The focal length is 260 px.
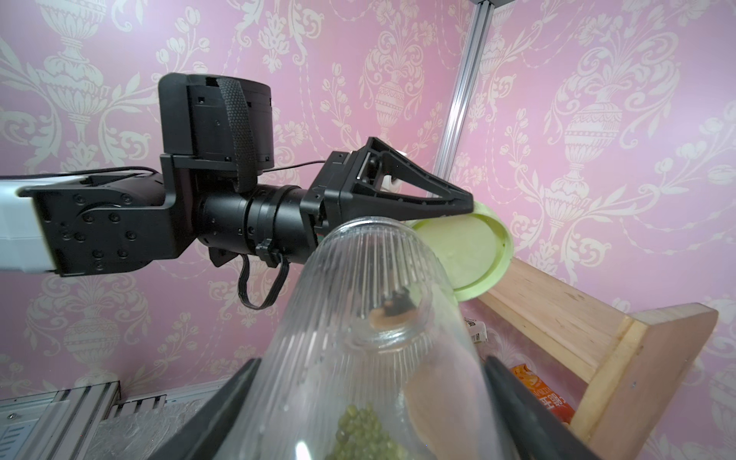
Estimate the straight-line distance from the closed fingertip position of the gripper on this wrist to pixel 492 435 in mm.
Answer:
44

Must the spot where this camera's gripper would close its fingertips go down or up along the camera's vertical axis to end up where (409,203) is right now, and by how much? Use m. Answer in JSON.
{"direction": "up", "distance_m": 0.063}

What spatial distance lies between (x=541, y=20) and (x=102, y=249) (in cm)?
78.2

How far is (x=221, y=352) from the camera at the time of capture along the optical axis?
25.37 inches

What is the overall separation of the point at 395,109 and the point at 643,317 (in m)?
0.584

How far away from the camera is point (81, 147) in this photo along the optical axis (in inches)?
16.86

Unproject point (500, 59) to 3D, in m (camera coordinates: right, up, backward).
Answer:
(0.321, 0.376, -0.627)

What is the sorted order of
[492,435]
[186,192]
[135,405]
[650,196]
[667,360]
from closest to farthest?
[492,435]
[186,192]
[667,360]
[650,196]
[135,405]

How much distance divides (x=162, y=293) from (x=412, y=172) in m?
0.624

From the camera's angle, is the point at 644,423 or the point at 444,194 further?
the point at 644,423

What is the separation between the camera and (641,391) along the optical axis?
9.21 inches

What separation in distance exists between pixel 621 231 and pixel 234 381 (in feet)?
1.847

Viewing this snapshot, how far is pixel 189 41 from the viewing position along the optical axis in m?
0.445

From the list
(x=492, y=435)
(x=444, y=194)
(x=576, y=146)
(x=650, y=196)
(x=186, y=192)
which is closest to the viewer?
(x=492, y=435)

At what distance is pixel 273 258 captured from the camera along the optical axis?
0.194 meters

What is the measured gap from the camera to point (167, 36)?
432 mm

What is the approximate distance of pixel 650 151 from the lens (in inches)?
15.43

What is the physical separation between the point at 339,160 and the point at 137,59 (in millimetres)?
488

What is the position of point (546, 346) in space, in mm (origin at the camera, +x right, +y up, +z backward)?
(169, -107, -245)

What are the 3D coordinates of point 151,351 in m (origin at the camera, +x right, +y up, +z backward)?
(-0.483, -0.261, -0.573)

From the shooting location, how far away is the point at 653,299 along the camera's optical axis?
0.381 meters

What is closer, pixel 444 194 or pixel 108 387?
pixel 444 194

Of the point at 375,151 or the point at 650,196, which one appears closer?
the point at 375,151

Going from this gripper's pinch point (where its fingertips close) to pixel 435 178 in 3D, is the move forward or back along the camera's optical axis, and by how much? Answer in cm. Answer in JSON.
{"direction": "forward", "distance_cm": 7.5}

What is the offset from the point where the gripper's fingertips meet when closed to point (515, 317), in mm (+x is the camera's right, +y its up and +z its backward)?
(157, -41, -180)

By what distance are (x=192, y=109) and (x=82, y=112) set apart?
429 millimetres

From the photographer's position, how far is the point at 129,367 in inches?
22.18
